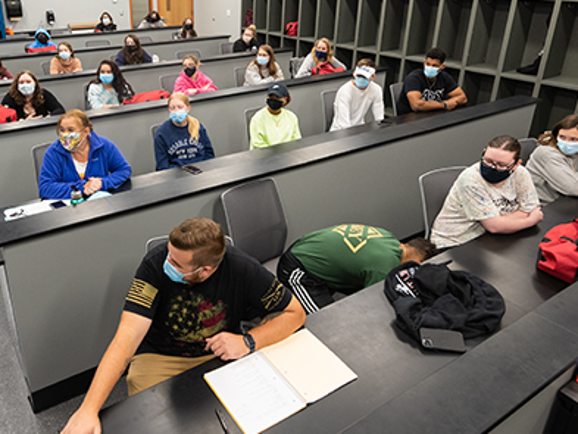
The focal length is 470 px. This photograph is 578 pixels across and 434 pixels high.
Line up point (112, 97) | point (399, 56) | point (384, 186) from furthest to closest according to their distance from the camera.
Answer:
1. point (399, 56)
2. point (112, 97)
3. point (384, 186)

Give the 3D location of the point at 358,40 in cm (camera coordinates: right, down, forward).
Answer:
(102, -278, 745)

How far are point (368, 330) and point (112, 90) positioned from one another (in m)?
3.96

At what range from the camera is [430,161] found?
13.4ft

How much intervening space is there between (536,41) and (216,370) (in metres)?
6.21

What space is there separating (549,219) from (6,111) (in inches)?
163

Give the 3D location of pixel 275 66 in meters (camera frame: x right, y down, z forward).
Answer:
(-0.18, -1.77, 5.46)

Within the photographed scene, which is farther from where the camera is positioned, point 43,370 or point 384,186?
point 384,186

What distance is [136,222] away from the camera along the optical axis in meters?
2.37

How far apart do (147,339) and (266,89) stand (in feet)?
11.0

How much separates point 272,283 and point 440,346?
62 cm

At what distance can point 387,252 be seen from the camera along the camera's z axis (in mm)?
2477

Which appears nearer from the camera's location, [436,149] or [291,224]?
[291,224]

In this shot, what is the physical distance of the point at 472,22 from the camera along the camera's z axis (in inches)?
243

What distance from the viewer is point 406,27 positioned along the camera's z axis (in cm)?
672

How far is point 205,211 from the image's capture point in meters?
2.65

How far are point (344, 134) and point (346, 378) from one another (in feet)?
7.79

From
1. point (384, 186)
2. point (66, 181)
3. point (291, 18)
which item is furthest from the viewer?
point (291, 18)

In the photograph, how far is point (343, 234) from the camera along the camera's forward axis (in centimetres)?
249

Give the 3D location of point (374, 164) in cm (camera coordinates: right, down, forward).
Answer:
(58, -40, 360)

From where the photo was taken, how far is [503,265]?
2500 millimetres

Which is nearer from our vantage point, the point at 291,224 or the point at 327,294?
the point at 327,294

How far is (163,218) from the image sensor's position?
2.48m
